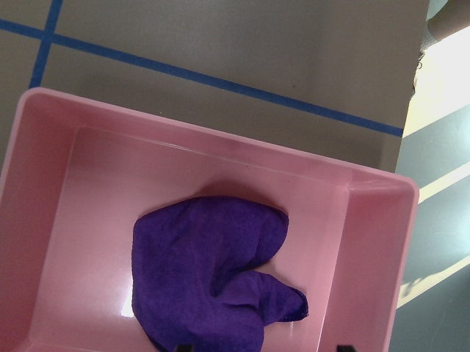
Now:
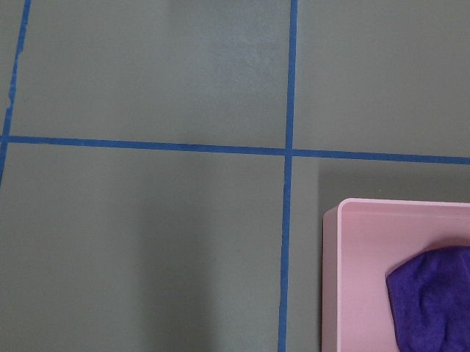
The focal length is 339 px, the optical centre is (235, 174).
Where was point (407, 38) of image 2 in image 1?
out of view
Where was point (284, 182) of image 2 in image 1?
[31, 76]
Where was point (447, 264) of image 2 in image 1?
[204, 214]
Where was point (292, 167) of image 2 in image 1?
[48, 57]
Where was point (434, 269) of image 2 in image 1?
[191, 219]
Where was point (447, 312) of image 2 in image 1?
[187, 272]
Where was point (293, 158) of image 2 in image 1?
[52, 45]
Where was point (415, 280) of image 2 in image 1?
[169, 229]
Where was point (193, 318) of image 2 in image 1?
out of view
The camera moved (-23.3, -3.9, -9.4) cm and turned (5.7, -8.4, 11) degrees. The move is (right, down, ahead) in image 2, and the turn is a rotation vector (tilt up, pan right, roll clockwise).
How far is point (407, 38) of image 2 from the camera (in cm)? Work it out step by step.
In image 1: out of view, so can't triangulate
Depth: about 49.6 cm
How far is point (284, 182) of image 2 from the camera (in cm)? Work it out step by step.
In image 1: (31, 76)
Lens distortion: small
With the camera's turn undone = (31, 76) rotated by (-5.7, 8.4, -11) degrees = (86, 149)
Shift in x = 86 - 284 = -198 px
Pixels from centre = 86 - 235 = -149 px
Depth = (focal length * move right - pixels from centre * move ahead) / shift = (339 * (-23.3) - (-149) * (-9.4)) / (-198) = (-7898.7 - 1400.6) / (-198) = -9299.3 / (-198) = 47.0 cm
